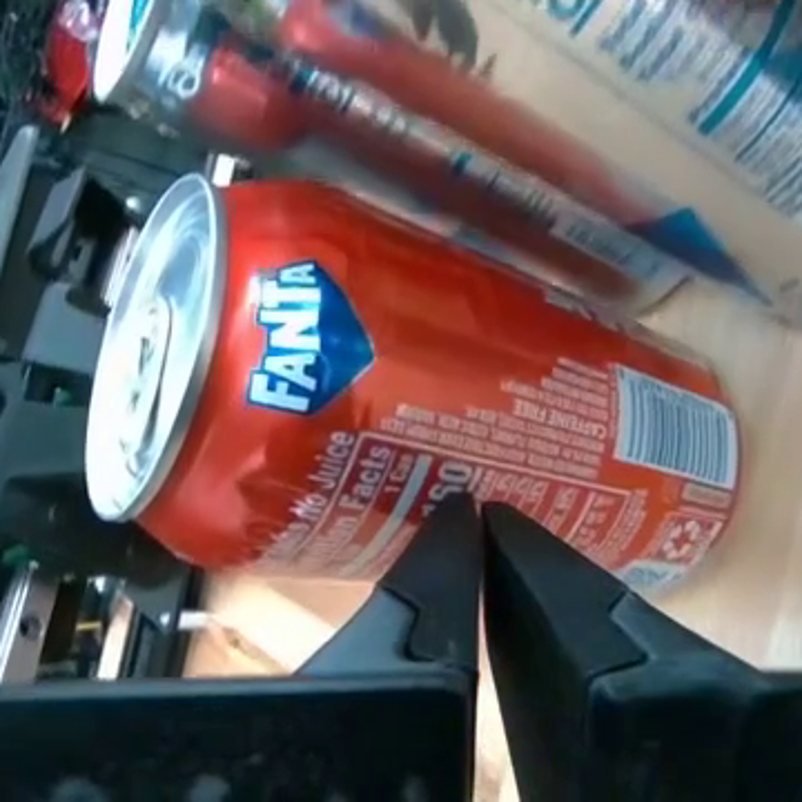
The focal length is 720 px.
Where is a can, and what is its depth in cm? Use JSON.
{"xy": [348, 375], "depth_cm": 10.2}
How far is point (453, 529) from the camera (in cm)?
9.0
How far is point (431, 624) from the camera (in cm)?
6.6
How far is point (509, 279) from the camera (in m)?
0.127
